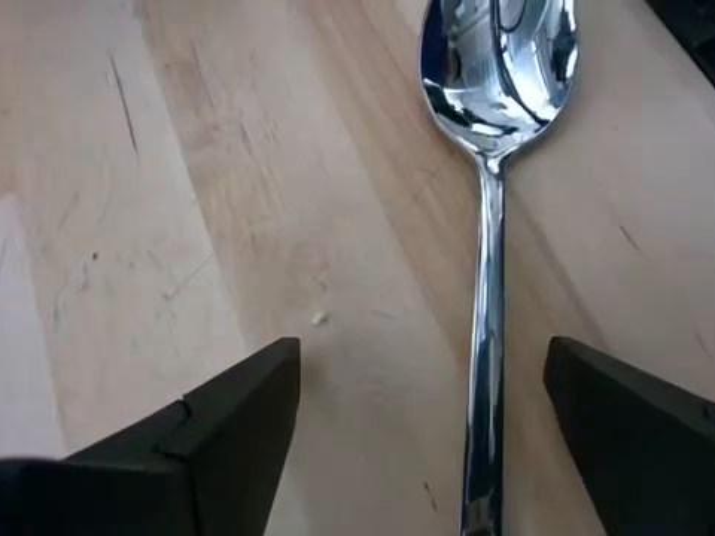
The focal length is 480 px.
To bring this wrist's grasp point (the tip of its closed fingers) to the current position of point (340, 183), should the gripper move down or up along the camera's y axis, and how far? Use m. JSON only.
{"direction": "up", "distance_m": 0.042}

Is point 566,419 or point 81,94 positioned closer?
point 566,419

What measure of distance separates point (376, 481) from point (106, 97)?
0.411ft

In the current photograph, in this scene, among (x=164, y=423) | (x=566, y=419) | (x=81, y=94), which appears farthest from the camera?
(x=81, y=94)

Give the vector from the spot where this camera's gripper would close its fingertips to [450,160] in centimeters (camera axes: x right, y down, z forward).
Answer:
(0.8, -4.8, 1.4)

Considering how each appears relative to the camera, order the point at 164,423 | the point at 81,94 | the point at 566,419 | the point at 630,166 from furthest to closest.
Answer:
the point at 81,94
the point at 630,166
the point at 566,419
the point at 164,423

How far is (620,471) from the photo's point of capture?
77 mm

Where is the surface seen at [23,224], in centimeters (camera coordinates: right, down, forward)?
(-8.7, -1.1, 12.9)

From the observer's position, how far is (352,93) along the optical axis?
13.2 centimetres

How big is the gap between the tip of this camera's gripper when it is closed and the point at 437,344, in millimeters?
3

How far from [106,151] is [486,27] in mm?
104

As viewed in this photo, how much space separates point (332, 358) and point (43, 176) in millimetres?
93

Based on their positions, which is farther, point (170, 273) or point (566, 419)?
point (170, 273)

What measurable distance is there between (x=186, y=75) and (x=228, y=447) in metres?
0.110

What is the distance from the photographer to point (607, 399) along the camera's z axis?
8.1 cm

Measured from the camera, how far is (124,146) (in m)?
0.134

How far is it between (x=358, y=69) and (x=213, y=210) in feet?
0.182

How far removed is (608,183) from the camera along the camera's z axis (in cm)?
11.6

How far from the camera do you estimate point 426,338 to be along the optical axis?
0.358ft

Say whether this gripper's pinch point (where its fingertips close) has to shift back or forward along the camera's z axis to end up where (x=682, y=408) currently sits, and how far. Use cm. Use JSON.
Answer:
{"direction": "back", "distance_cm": 4.0}

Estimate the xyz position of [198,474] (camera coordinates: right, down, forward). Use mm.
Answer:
(-20, 26, 61)

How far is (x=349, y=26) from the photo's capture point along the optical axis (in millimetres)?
139

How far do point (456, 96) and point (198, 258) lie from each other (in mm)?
75

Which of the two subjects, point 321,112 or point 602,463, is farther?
point 321,112

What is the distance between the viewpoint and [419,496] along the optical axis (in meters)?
0.099

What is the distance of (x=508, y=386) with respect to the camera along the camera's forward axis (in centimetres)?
10.4

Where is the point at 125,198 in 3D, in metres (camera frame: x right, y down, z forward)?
(-0.060, -0.018, 0.129)
